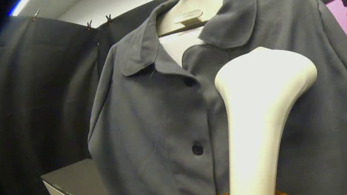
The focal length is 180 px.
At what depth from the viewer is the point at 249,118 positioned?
108mm

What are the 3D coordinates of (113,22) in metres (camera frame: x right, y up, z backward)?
(-0.518, 0.622, -1.206)

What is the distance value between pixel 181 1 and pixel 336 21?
259mm

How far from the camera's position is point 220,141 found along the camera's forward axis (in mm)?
204

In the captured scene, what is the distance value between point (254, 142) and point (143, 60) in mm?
215

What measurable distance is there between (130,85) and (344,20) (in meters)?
0.950

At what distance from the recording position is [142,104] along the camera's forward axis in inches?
10.52

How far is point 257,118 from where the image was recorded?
105 mm

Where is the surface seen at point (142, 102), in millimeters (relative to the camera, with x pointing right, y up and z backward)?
(-47, -7, -267)

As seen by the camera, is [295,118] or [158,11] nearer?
[295,118]

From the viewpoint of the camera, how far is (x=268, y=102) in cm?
10.5

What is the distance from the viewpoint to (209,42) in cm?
21.7

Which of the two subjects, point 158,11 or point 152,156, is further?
point 158,11

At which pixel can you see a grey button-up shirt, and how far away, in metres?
[156, 131], 0.251 metres

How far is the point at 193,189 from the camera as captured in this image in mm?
213

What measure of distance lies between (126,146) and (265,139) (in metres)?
0.230

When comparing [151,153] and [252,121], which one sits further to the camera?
[151,153]

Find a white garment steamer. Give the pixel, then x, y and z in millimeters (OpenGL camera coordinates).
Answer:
[260,131], at (53, -25, -101)

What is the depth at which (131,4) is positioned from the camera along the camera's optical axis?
56.97 inches
